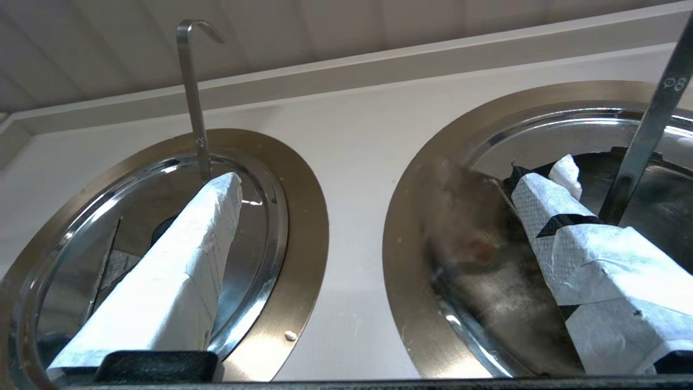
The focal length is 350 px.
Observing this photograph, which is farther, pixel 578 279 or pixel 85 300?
pixel 85 300

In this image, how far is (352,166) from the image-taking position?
310 mm

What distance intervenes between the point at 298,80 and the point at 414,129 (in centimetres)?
14.9

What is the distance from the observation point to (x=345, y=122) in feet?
1.16

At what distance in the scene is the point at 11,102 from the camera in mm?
520

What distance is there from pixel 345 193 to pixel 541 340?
0.17m

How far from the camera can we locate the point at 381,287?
0.770 feet

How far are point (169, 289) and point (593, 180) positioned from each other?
272mm

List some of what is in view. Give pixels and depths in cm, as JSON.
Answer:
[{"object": "steel lid", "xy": [486, 281], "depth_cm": 21.6}]

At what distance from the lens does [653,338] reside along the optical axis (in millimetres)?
61

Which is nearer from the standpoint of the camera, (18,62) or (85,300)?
(85,300)

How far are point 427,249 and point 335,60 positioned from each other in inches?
9.39

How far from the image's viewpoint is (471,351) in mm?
192

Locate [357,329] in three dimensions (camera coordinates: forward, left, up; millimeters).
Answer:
(221, -5, -85)

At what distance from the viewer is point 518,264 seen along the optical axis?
0.717ft

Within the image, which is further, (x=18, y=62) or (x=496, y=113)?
(x=18, y=62)

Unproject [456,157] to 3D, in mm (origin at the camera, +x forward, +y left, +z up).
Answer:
(274, -85, 31)

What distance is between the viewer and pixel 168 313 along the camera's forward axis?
0.220 ft
